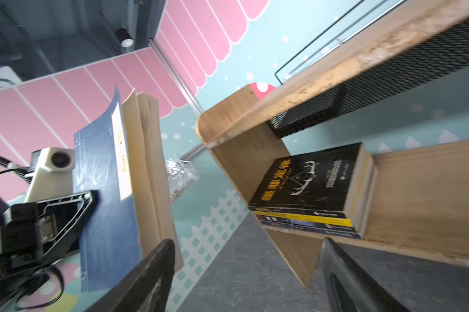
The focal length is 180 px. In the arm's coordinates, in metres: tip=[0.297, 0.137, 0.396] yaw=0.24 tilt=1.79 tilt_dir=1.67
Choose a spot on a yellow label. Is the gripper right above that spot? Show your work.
Yellow label: at (119, 141)
Going straight down, the gripper lands: below the image
Offset right in the image ≈ -0.094 m
Offset up in the image ≈ 0.107 m
Image right, in the arm's axes = (cos(yaw), sin(yaw)) = (cos(0.24), sin(0.24)) = (0.971, 0.238)
Image up, in the arm's axes = (-sin(yaw), cos(yaw)) = (-0.238, 0.971)
Move = offset right × image right + offset up × image up = -0.094 × (0.971, 0.238) + 0.107 × (-0.238, 0.971) = (-0.117, 0.082) m
Goal = tip + move = (0.297, 0.137) + (-0.117, 0.082) = (0.180, 0.219) m
Distance to move = √((-0.117)² + 0.082²) = 0.143 m
Lined up (within 0.02 m)? 0.143 ≥ 0.02, so no
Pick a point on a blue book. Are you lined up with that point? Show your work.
Blue book: at (111, 249)
Going straight down, the gripper lands: below the image
Offset right in the image ≈ -0.149 m
Offset up in the image ≈ 0.077 m
Image right, in the arm's axes = (cos(yaw), sin(yaw)) = (cos(0.24), sin(0.24)) = (0.971, 0.238)
Image up, in the arm's axes = (-sin(yaw), cos(yaw)) = (-0.238, 0.971)
Move = offset right × image right + offset up × image up = -0.149 × (0.971, 0.238) + 0.077 × (-0.238, 0.971) = (-0.163, 0.039) m
Goal = tip + move = (0.297, 0.137) + (-0.163, 0.039) = (0.134, 0.176) m
Distance to move = √((-0.163)² + 0.039²) = 0.168 m
Lined up (within 0.02 m)? 0.168 ≥ 0.02, so no
